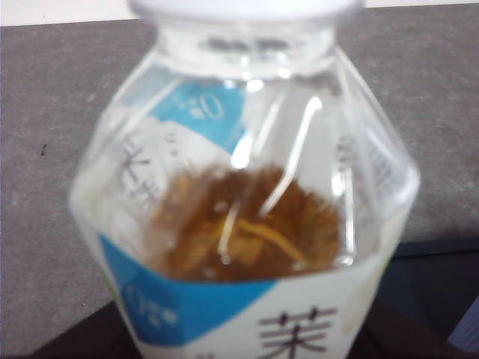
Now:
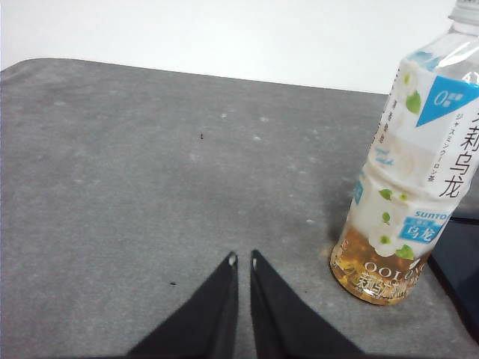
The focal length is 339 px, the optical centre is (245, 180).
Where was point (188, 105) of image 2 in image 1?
[42, 87]
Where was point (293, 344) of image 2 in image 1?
on the gripper
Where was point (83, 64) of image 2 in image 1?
out of view
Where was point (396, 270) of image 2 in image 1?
out of view
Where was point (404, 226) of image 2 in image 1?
out of view
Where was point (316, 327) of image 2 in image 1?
on the gripper
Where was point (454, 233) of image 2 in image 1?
[395, 289]
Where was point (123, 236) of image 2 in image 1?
out of view
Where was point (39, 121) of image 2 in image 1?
out of view
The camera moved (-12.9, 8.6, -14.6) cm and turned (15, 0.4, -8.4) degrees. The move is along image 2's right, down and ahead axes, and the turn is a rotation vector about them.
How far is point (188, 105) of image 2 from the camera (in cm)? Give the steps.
Same point in image 1: (42, 87)
Lens distortion: small
Corrected for the turn = (42, 87) rotated by (-15, -0.4, 8.4) degrees = (57, 150)
Parallax in x = 57 - 188 = -131 px
Pixels from centre = 57 - 245 = -188 px
Depth = (focal length * move right - pixels from centre * move ahead) / parallax = (339 * (-12.9) - (-188) * (-14.6)) / (-131) = (-4373.1 - 2744.8) / (-131) = -7117.9 / (-131) = 54.3 cm
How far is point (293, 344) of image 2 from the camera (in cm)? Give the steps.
Same point in image 1: it moves with the camera, so can't triangulate
Estimated depth: about 6.9 cm
